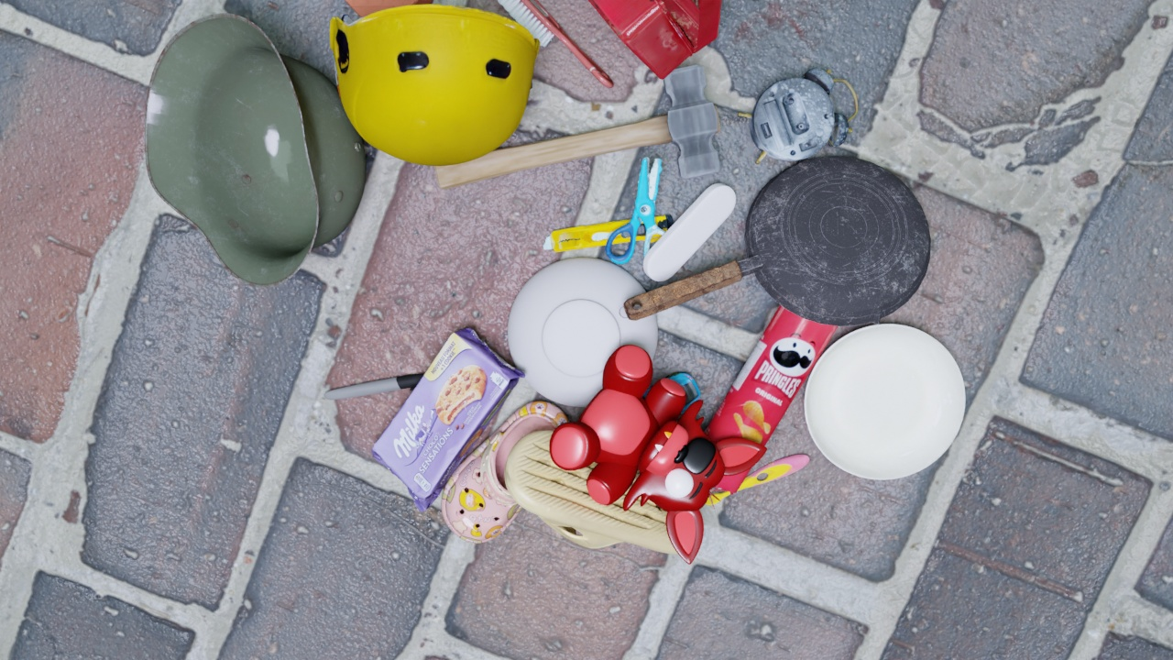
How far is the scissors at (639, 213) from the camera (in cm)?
94.2
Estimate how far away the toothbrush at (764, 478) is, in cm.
100.5
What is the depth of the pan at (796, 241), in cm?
91.2
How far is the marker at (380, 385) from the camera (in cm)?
100.6
